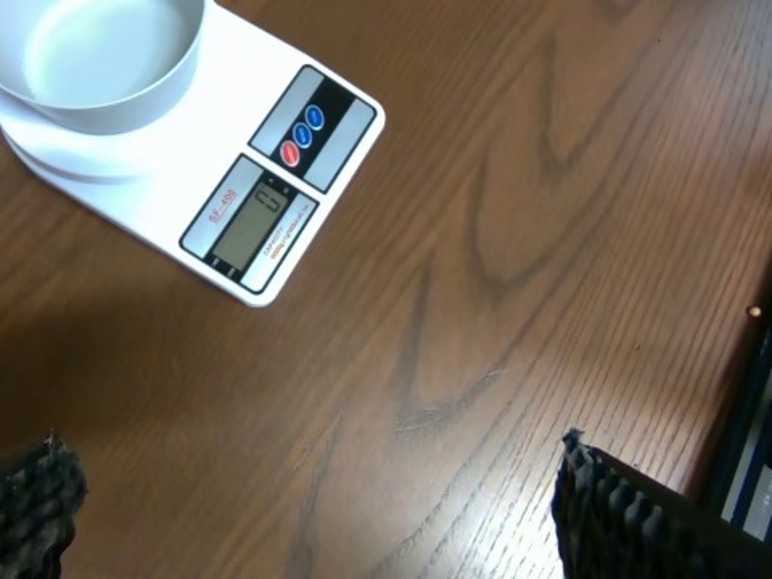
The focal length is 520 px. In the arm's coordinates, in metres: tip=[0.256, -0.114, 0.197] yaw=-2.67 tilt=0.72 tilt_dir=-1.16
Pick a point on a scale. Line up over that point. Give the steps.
Scale: pixel (262, 192)
Going straight down, the gripper lands at: (300, 445)
Gap right in the image ≈ -0.026 m
Gap up in the image ≈ 0.142 m
Image right, in the arm's axes = (cos(yaw), sin(yaw)) = (cos(-2.67), sin(-2.67)) = (-0.891, -0.454)
Image up, in the arm's axes = (-sin(yaw), cos(yaw)) = (0.454, -0.891)
Move = gap right * image right + gap up * image up = -0.026 * (-0.891, -0.454) + 0.142 * (0.454, -0.891) = (0.088, -0.115) m
Goal = tip + move = (0.256, -0.114) + (0.088, -0.115) = (0.344, -0.229) m
Distance to move = sqrt(0.088^2 + (-0.115)^2) = 0.145 m
Lined up before moving (within 0.02 m)? 0.145 >= 0.02, so no
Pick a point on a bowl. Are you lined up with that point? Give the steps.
Bowl: pixel (81, 60)
Going straight down, the gripper lands at: (300, 445)
Gap right in the image ≈ -0.129 m
Gap up in the image ≈ 0.206 m
Image right, in the arm's axes = (cos(yaw), sin(yaw)) = (cos(-2.67), sin(-2.67)) = (-0.891, -0.454)
Image up, in the arm's axes = (-sin(yaw), cos(yaw)) = (0.454, -0.891)
Move = gap right * image right + gap up * image up = -0.129 * (-0.891, -0.454) + 0.206 * (0.454, -0.891) = (0.208, -0.125) m
Goal = tip + move = (0.256, -0.114) + (0.208, -0.125) = (0.464, -0.239) m
Distance to move = sqrt(0.208^2 + (-0.125)^2) = 0.243 m
Lined up (within 0.02 m)? 0.243 >= 0.02, so no
